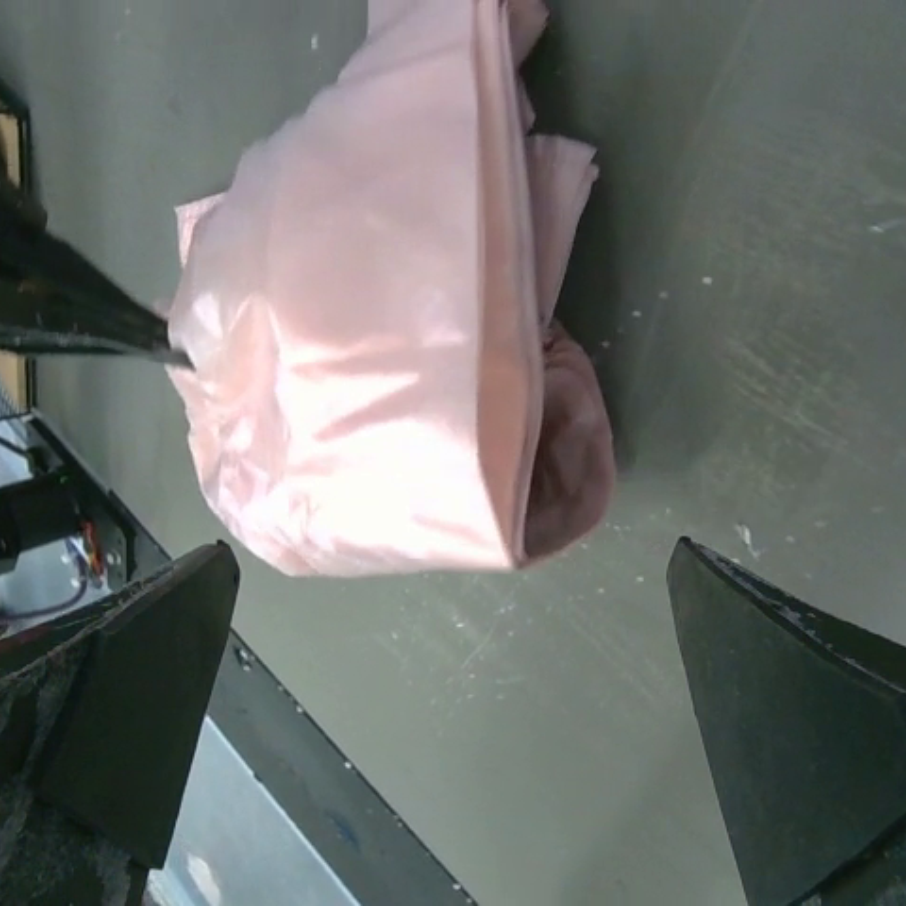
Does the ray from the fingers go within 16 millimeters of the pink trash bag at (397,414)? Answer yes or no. no
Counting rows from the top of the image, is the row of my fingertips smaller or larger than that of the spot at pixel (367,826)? smaller
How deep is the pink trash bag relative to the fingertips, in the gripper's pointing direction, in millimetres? 73 millimeters
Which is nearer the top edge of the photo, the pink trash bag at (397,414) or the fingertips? the pink trash bag at (397,414)
